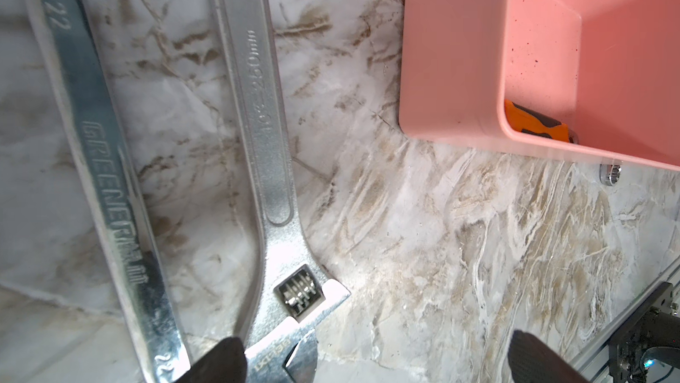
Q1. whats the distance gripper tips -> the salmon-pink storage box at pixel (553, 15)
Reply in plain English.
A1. Straight-line range from the fingertips to the salmon-pink storage box: 11.9 in.

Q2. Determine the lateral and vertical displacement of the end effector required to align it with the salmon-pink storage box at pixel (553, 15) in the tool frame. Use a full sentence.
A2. The in-plane displacement from the gripper axis to the salmon-pink storage box at pixel (553, 15) amounts to 6.3 in right and 4.0 in up.

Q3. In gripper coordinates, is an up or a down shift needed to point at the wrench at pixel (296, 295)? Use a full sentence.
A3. In the gripper frame, pointing straight at the wrench at pixel (296, 295) requires the gripper to move down.

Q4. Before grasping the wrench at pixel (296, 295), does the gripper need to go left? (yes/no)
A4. yes

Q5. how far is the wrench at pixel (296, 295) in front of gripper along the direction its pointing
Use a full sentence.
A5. The forward distance from the fingertips along the tool axis to the wrench at pixel (296, 295) is 1.8 in.

